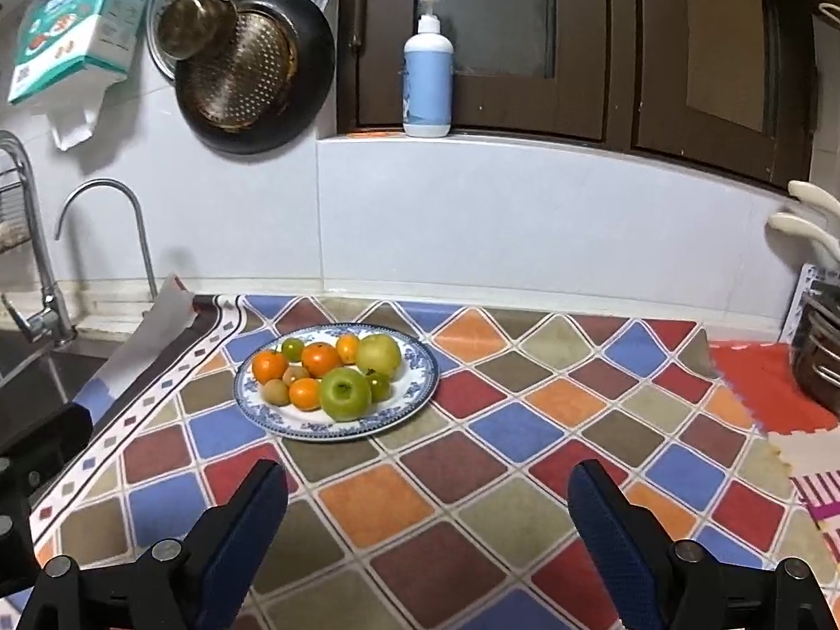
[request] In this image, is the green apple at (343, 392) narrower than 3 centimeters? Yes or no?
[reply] no
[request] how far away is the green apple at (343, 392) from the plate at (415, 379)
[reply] about 9.3 centimeters
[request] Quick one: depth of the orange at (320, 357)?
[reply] about 43.7 centimeters
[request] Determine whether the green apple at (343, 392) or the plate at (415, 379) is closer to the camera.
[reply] the green apple
